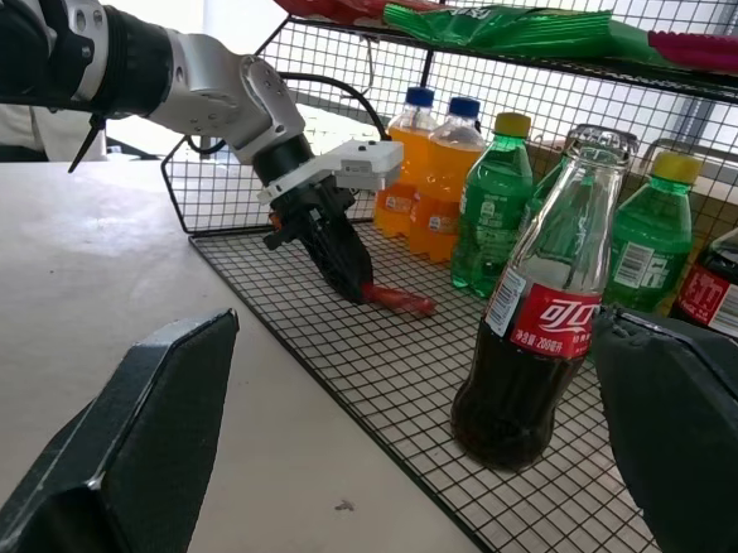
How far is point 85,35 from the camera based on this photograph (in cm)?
26.7

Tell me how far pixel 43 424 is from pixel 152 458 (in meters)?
0.23

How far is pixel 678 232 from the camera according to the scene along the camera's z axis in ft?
1.11

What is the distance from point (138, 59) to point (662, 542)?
330mm

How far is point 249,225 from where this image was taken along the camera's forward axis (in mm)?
508

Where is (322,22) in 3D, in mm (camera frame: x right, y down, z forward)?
(-36, -195, 382)

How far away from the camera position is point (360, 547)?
218 mm

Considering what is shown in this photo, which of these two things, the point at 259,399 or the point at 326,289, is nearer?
the point at 259,399

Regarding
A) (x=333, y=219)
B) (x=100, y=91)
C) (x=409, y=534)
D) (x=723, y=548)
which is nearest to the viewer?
(x=723, y=548)

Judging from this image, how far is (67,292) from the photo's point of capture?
357 mm

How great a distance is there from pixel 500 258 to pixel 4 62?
1.183 feet

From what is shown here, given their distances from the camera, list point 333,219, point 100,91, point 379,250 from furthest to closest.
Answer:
point 379,250, point 333,219, point 100,91

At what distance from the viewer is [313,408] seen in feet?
0.95

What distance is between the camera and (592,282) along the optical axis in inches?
9.08

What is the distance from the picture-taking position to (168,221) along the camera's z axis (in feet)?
1.64

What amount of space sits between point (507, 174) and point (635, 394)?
347 millimetres

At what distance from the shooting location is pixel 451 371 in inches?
13.55

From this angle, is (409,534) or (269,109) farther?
(269,109)

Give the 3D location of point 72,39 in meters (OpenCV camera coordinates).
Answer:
(-0.157, -0.125, 0.261)

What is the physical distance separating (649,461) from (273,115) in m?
0.34

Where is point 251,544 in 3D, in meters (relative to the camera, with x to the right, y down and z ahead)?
(-0.050, 0.114, 0.209)

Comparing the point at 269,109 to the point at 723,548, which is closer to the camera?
the point at 723,548

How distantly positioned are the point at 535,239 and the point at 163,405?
20.4 centimetres
